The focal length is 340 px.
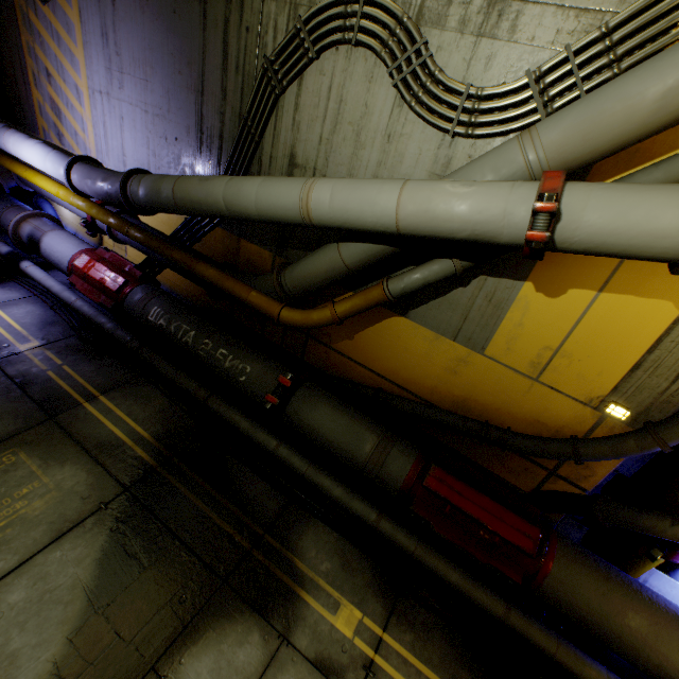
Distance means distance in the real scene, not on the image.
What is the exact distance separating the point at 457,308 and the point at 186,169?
493 centimetres

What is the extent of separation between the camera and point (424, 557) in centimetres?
370

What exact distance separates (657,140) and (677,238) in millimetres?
1380

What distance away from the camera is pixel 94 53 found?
5766mm

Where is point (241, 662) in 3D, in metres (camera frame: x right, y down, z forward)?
(-0.83, 2.72, 2.86)

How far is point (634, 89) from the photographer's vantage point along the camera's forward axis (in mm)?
2338

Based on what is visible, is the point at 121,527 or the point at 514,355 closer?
the point at 121,527

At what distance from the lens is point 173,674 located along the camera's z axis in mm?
2709

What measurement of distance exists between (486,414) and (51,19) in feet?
32.2

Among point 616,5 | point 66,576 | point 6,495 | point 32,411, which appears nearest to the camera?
point 616,5

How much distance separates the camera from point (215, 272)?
4.70m

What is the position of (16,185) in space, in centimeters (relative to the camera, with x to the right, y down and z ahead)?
(-708, -339, 745)

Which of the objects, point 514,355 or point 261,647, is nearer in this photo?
point 261,647

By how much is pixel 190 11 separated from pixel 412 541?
7.31 m

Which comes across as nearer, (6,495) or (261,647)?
(261,647)

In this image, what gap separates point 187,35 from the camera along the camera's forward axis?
4.75 meters

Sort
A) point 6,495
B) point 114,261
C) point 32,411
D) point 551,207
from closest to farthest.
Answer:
point 551,207
point 6,495
point 32,411
point 114,261

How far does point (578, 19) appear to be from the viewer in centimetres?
284

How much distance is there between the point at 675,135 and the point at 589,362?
214 centimetres

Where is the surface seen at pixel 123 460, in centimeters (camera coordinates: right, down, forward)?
(-257, 145, 404)

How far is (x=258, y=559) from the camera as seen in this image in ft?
11.6

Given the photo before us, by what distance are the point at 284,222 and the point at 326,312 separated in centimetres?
113

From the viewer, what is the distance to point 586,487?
421 centimetres
